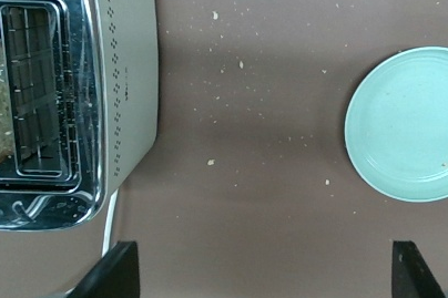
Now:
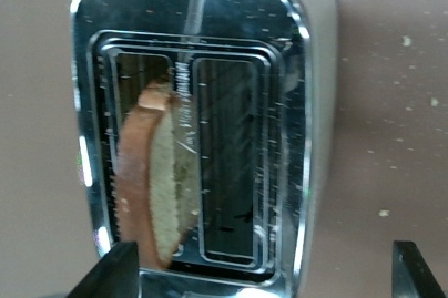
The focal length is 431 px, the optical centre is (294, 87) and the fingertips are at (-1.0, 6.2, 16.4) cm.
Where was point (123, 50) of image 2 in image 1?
out of view
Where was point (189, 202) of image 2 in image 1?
[2, 125]
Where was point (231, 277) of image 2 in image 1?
[43, 188]
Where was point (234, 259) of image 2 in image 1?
[45, 173]
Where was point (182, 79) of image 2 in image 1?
out of view
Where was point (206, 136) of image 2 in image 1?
[22, 74]
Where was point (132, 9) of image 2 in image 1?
out of view
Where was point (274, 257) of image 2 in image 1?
[76, 167]
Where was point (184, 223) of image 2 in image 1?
[0, 144]
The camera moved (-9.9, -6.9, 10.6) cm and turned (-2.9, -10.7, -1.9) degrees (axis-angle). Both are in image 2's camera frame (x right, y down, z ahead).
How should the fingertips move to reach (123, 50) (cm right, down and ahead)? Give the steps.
Match in image 1: out of view, so can't triangulate
Depth ≈ 25.2 cm
Right of the camera = (x - centre x) × depth / focal length = (123 - 294) × 25.2 / 431 = -10.0 cm
Down from the camera = (y - centre y) × depth / focal length = (50 - 87) × 25.2 / 431 = -2.2 cm
Offset = (right, down, depth) - fingertips = (-10.0, -2.2, 25.2) - (-1.0, 6.2, 16.4) = (-9.0, -8.4, 8.8) cm
Is that point where the fingertips would close? no
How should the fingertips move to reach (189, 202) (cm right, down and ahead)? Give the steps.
Match in image 1: (2, 125)
Lens distortion: small
With the camera's turn undone = (2, 125) rotated by (2.9, 10.7, 1.9) degrees = (107, 93)
Shift in y = 93 - 202 = -109 px
Pixels from centre = 93 - 87 = 6 px
Depth = (focal length × move down - pixels from centre × move ahead) / shift = (431 × (-6.9) - 6 × 10.6) / (-109) = (-2973.9 - 63.6) / (-109) = -3037.5 / (-109) = 27.9 cm
Right of the camera = (x - centre x) × depth / focal length = (189 - 294) × 27.9 / 431 = -6.8 cm
Down from the camera = (y - centre y) × depth / focal length = (202 - 87) × 27.9 / 431 = 7.4 cm
Offset = (right, down, depth) - fingertips = (-6.8, 7.4, 27.9) - (-1.0, 6.2, 16.4) = (-5.8, 1.2, 11.5) cm
Is that point where the fingertips would close? no
